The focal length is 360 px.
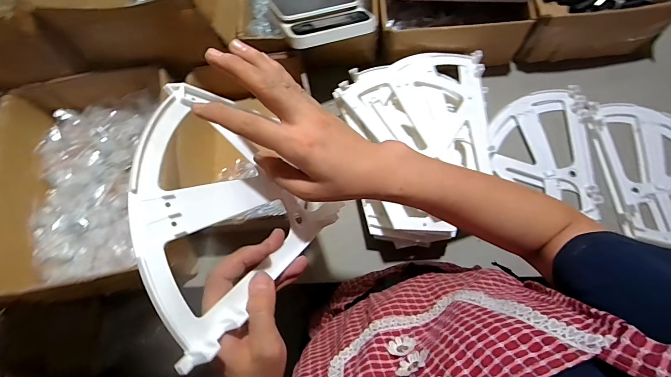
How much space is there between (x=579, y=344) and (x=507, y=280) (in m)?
0.16

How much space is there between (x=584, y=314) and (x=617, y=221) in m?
0.46

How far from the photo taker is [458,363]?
0.26m

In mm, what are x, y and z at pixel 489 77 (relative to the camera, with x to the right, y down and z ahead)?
(321, -231, 728)

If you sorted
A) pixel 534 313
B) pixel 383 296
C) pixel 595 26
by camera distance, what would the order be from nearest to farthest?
pixel 534 313
pixel 383 296
pixel 595 26

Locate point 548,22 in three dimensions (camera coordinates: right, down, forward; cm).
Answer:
(36.7, -28.6, 59.7)

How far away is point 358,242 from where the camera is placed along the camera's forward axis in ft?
2.07

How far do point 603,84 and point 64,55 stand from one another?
1121 mm

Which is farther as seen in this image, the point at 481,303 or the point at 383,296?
the point at 383,296

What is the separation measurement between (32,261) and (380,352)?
1.936 ft

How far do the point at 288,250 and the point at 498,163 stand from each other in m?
0.44

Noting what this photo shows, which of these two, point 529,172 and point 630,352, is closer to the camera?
point 630,352

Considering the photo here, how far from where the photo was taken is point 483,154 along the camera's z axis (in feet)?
1.80

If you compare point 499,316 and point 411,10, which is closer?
point 499,316

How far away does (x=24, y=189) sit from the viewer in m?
0.62

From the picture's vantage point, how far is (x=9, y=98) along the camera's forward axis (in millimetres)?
612

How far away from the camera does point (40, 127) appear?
2.157ft

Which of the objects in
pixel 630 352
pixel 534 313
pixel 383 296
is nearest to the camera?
pixel 630 352

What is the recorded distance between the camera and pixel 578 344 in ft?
0.76

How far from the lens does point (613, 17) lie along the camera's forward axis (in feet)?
2.39

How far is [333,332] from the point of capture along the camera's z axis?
423 millimetres

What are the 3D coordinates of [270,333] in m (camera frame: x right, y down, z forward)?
(-0.051, 0.115, 0.290)

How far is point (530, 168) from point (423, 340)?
17.57 inches
